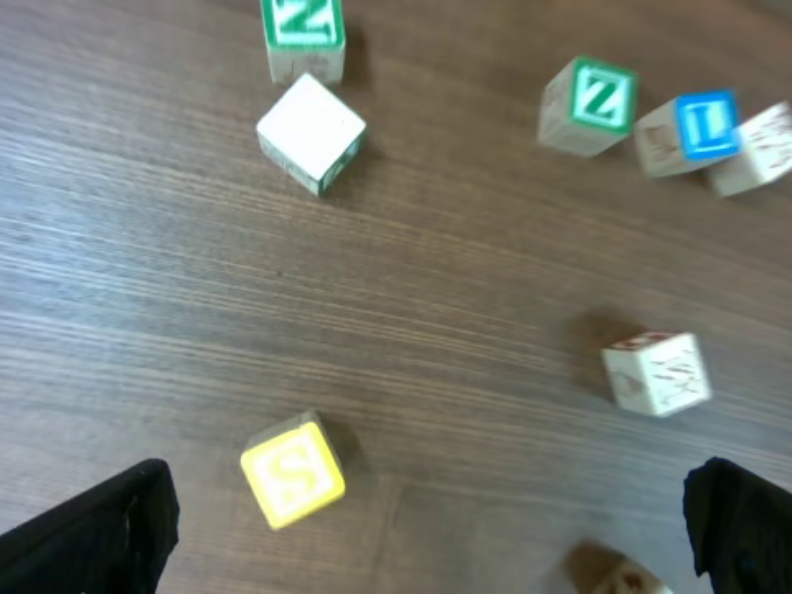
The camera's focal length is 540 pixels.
<question>From which side of the photo should a sideways-moving cover start so that the yellow-faced cube at 291,464 stays visible longer than the pale wooden cube at 657,372, right or left?</question>
<answer>right</answer>
<question>Seen from the reverse side of a transparent slide of this photo, which side of the yellow-faced cube at 291,464 is the pale wooden cube at 657,372 on: left or right?</question>
<answer>left</answer>
<question>Which of the yellow-faced cube at 291,464 or the pale wooden cube at 657,372 leaves more empty space between itself and the top of the image?</question>
<answer>the yellow-faced cube</answer>
